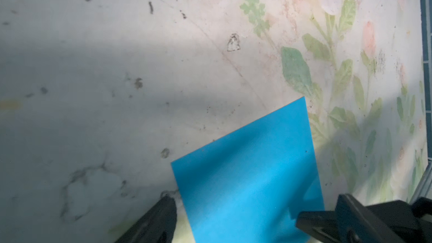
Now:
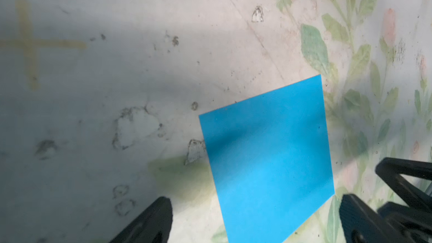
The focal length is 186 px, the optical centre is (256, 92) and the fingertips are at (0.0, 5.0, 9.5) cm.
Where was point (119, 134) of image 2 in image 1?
[69, 203]
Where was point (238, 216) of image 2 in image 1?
out of view
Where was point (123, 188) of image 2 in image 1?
out of view
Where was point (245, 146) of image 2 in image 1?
[227, 186]
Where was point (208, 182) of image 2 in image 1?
[186, 236]
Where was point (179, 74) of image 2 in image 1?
[144, 120]
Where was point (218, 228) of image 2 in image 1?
out of view
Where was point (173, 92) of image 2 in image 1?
[138, 142]
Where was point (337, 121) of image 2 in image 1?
[324, 142]
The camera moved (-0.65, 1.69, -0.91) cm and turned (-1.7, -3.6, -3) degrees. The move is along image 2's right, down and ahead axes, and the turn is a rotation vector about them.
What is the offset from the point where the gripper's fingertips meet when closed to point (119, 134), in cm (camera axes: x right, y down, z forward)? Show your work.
In image 1: (69, 203)
Lens distortion: small
With the camera's turn undone = (69, 203) rotated by (1.7, 3.6, 3) degrees = (89, 181)
Disparity in y = 181 − 134 = 47 px
Pixels from centre = 181 − 92 = 89 px
Depth = (focal length × move down − pixels from centre × move ahead) ÷ disparity = (186 × 1.69 − 89 × (-0.91)) ÷ 47 = (314.34 − (-80.99)) ÷ 47 = 395.33 ÷ 47 = 8.4 cm
Right of the camera = (x − centre x) × depth ÷ focal length = (119 − 256) × 8.4 ÷ 186 = -6.2 cm
Down from the camera = (y − centre y) × depth ÷ focal length = (134 − 92) × 8.4 ÷ 186 = 1.9 cm
From the fingertips = (right, down, depth) − fingertips = (-6.2, 1.9, 8.4) − (0.0, 5.0, 9.5) = (-6.2, -3.1, -1.1) cm
Is that point where the fingertips would close? no
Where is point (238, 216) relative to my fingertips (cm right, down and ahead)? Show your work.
In image 1: out of view, so can't triangulate
Depth by eye ≈ 13.2 cm
Right of the camera ≈ -1.3 cm
Down from the camera ≈ 8.2 cm
From the fingertips = (right, down, depth) − fingertips = (-1.3, 8.2, 13.2) − (0.0, 5.0, 9.5) = (-1.3, 3.2, 3.7) cm
Is that point where the fingertips would close? no
